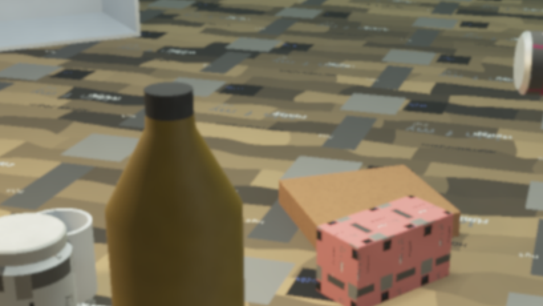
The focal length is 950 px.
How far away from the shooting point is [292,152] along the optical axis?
1.386 m

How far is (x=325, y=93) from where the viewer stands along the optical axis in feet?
5.449

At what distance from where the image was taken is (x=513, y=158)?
1355 mm

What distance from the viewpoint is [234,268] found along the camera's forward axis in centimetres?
61.0

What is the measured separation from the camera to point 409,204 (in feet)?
3.339

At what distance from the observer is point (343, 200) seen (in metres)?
1.136

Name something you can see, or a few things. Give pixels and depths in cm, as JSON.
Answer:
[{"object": "box", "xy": [383, 252], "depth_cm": 94.4}]
